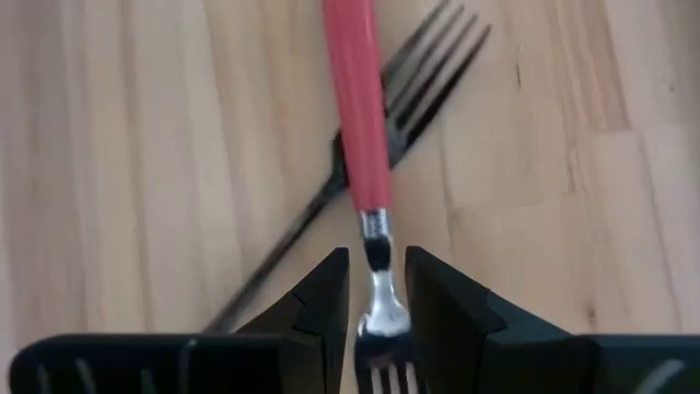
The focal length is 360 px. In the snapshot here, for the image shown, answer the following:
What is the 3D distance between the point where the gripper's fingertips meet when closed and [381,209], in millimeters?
19

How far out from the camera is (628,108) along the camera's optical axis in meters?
0.131

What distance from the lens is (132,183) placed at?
0.132 meters

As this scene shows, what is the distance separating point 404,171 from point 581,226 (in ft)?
0.223

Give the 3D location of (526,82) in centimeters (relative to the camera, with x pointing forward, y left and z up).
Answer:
(13.2, -6.7, 4.4)

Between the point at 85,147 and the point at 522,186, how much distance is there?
164 millimetres

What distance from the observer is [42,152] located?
5.26 inches

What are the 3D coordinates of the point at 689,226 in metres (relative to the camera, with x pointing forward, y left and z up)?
(0.128, -0.125, -0.010)

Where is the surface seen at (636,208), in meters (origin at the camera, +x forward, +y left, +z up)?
(0.129, -0.106, -0.003)

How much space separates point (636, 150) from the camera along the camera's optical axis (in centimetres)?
13.0

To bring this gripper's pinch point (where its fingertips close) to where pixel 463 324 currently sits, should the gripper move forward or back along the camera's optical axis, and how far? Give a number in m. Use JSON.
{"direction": "back", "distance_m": 0.042}

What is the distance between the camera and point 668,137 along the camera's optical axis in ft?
0.427

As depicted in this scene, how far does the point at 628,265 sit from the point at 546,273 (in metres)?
0.030

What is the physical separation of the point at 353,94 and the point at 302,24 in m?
0.038

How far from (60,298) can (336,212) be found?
10.7 centimetres

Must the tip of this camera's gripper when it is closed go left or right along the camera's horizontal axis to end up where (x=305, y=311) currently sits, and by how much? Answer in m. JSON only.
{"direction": "left", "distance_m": 0.018}

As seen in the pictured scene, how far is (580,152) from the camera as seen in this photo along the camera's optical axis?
130 mm

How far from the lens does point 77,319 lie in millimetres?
130

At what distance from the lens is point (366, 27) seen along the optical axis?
12.5cm

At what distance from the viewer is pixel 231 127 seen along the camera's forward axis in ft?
0.437

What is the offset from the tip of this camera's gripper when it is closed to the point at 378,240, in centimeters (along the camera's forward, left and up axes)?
(1.1, 0.0, 0.5)

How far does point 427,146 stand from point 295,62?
59 millimetres
